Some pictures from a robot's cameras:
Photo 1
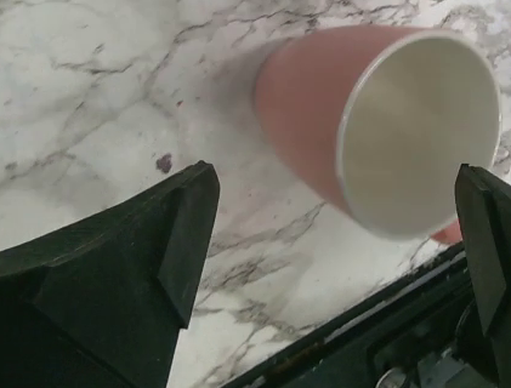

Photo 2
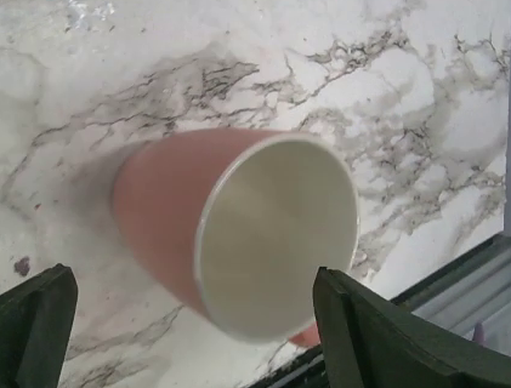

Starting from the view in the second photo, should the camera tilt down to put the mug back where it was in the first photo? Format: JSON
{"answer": "yes"}
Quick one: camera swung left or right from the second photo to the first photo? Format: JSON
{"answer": "left"}
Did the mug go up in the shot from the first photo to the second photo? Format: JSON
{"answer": "no"}
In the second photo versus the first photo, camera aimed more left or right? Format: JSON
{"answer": "right"}
